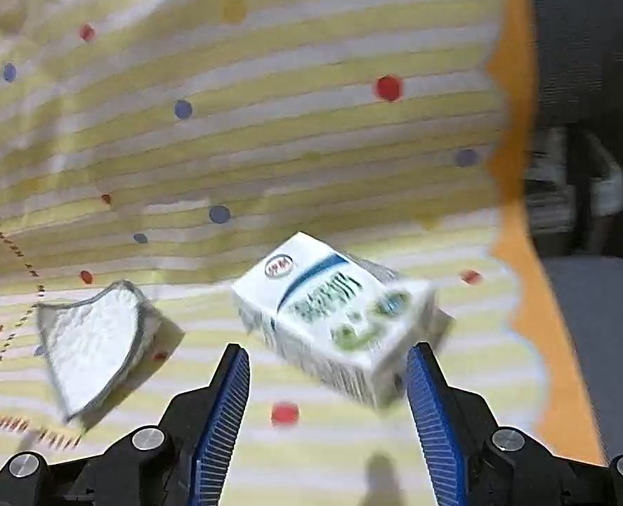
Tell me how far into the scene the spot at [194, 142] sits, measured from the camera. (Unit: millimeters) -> 258 mm.
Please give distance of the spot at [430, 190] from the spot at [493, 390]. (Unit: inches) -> 5.3 in.
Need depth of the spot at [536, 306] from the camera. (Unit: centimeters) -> 23.5 cm.
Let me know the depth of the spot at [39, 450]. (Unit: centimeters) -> 22.6 cm.
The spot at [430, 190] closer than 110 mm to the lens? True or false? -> False.
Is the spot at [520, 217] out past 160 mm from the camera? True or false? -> True.
